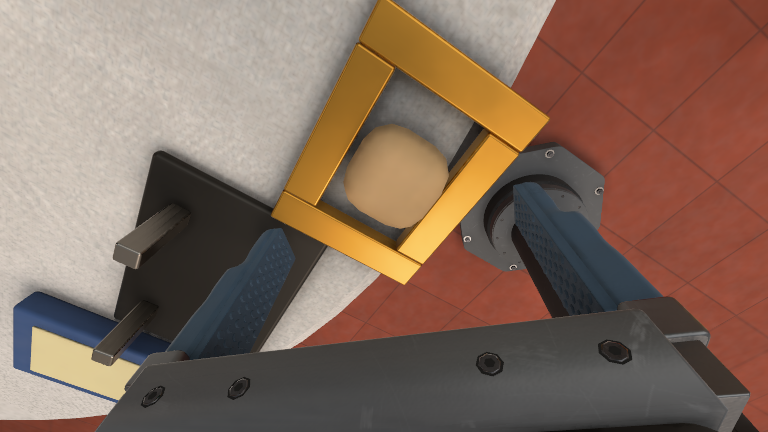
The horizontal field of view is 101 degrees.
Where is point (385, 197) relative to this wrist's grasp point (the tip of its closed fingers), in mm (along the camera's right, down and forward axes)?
(-4, -15, 34)

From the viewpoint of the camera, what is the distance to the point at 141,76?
206 millimetres

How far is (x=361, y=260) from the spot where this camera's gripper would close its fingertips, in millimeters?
103

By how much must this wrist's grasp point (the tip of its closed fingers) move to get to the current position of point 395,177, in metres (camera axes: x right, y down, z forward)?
(0.001, -0.026, 0.027)

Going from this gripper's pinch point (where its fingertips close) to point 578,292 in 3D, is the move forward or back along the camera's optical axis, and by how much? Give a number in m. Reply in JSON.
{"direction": "back", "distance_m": 0.067}

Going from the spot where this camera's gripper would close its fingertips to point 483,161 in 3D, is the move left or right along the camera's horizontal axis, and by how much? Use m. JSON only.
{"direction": "right", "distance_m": 0.059}

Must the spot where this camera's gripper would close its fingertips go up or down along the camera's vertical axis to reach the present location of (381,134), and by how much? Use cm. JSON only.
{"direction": "up", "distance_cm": 5.1}

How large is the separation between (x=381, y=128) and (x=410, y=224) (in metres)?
0.063

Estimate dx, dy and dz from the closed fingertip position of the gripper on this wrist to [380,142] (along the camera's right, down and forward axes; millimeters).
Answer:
(-7, -46, 25)

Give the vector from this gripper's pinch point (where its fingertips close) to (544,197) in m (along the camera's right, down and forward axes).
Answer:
(0.058, -0.011, -0.030)

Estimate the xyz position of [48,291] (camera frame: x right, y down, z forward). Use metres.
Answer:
(-0.327, 0.074, 0.310)

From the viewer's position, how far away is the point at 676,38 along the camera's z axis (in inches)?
32.55

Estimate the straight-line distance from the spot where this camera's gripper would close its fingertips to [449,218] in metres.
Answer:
0.084

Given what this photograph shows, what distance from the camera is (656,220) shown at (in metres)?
1.087

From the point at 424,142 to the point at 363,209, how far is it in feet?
0.181

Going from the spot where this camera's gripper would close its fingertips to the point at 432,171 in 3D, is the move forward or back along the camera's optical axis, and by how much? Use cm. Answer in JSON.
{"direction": "forward", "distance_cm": 2.9}

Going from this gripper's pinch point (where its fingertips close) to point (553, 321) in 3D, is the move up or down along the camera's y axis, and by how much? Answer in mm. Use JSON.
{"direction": "down", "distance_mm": 16}

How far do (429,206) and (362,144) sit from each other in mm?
56

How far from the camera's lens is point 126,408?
2.67 inches

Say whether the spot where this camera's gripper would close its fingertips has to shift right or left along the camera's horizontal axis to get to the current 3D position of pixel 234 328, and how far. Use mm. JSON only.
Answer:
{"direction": "left", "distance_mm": 58}
